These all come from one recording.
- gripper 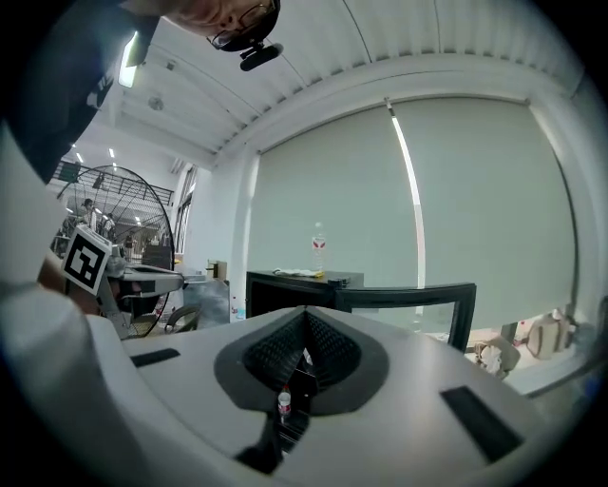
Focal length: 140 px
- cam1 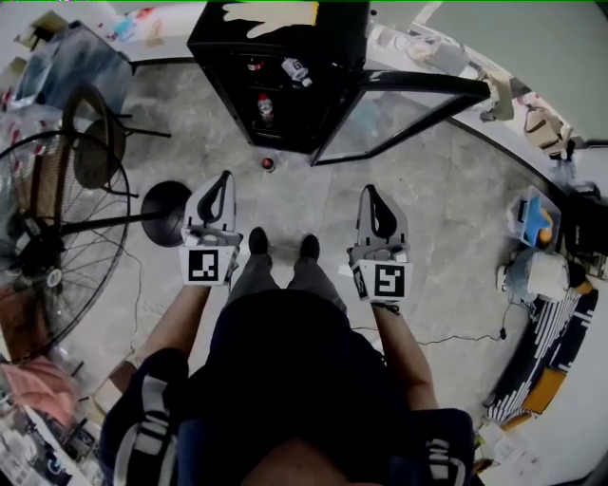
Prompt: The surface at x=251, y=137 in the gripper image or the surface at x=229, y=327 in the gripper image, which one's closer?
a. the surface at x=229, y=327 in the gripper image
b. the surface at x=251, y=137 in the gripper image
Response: a. the surface at x=229, y=327 in the gripper image

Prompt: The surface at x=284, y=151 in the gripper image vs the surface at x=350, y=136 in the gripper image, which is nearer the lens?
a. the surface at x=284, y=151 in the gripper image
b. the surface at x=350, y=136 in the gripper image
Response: b. the surface at x=350, y=136 in the gripper image

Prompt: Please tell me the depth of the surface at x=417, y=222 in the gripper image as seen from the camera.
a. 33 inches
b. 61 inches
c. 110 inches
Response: a. 33 inches

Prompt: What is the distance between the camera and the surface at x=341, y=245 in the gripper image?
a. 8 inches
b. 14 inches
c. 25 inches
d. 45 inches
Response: d. 45 inches

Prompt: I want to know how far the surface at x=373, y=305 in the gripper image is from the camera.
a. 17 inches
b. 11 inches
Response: b. 11 inches

